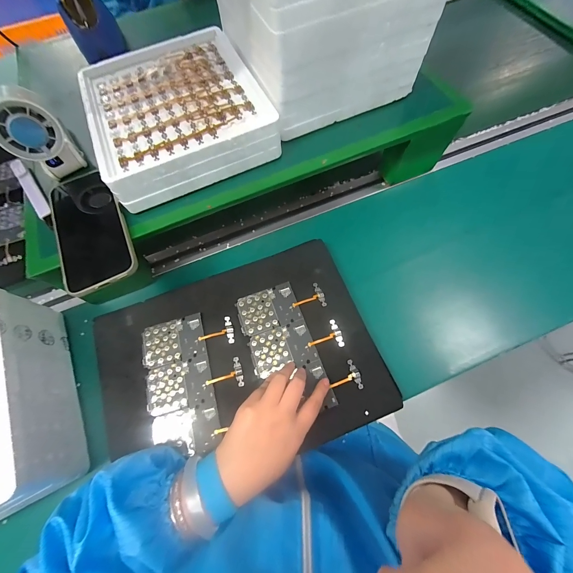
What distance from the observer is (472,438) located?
187 millimetres

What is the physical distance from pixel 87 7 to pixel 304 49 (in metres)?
0.364

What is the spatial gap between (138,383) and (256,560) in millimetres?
226

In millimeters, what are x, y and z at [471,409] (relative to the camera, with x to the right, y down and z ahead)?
(1246, 825, 1798)

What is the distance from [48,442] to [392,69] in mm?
570

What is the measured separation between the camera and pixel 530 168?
1.735 feet

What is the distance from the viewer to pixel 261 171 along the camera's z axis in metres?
0.341

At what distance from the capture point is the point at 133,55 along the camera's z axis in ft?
1.213

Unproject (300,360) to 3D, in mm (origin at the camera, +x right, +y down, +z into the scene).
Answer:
(18, 93, 336)

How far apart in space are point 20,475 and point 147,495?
0.371 feet

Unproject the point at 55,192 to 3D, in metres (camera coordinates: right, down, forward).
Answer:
(-0.291, -0.118, 0.337)

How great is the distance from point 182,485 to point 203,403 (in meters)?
0.085

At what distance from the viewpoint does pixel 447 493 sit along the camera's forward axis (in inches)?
6.40

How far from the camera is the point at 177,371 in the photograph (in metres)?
0.335

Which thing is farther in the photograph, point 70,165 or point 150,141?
point 70,165

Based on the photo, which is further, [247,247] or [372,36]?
[247,247]

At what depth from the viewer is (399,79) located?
34.3 centimetres

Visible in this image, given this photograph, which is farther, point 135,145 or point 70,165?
point 70,165

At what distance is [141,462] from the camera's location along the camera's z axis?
259mm

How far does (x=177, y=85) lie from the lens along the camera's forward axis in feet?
1.111

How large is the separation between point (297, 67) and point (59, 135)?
0.907 ft

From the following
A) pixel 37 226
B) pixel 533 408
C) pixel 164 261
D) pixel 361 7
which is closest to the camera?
pixel 361 7

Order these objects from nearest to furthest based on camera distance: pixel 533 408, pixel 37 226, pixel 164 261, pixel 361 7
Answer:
1. pixel 361 7
2. pixel 37 226
3. pixel 164 261
4. pixel 533 408
